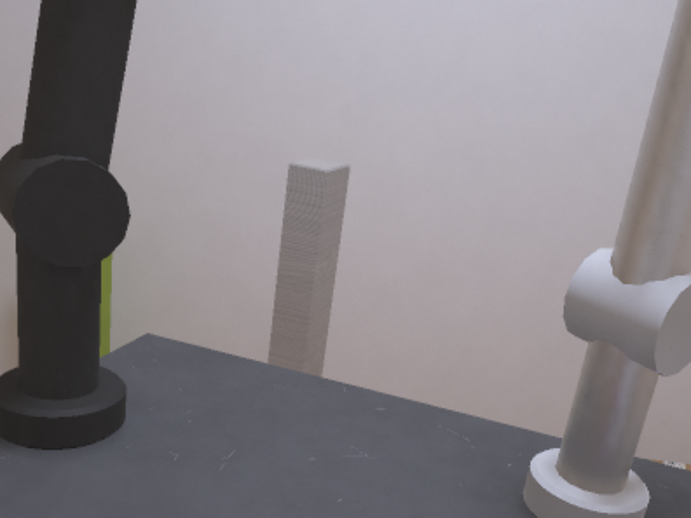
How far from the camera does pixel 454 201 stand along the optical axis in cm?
250.3

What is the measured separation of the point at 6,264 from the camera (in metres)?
2.608

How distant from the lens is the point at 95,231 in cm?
56.5

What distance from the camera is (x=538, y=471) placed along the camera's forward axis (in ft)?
1.906

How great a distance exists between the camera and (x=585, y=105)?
7.918ft

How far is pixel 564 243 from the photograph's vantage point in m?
2.525

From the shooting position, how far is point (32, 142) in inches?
21.89

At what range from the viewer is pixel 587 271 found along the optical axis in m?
0.552

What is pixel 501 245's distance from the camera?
2.534 meters
